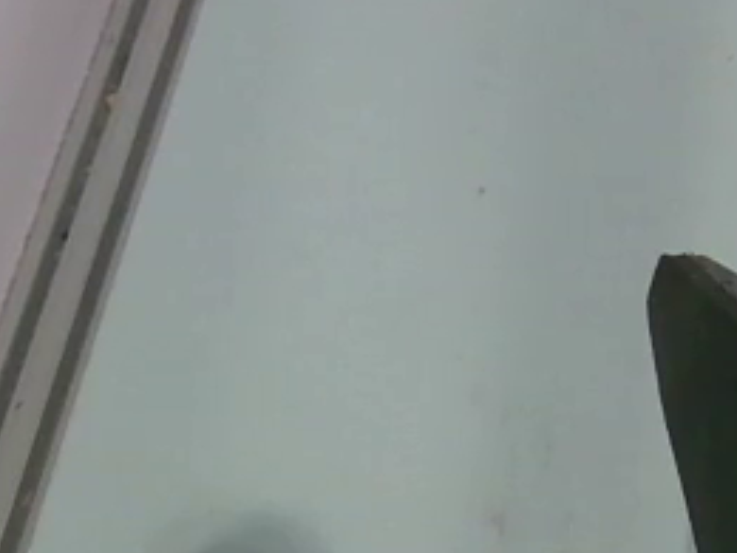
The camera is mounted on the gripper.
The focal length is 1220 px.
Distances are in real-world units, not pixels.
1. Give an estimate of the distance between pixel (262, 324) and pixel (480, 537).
4.6in
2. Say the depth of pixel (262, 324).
19.2in
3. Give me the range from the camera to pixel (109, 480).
18.6in
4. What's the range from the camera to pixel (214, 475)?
18.4in
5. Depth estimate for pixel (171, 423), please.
18.8in
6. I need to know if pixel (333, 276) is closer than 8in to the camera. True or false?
False
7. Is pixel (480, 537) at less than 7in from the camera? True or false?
False
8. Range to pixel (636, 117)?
19.4in
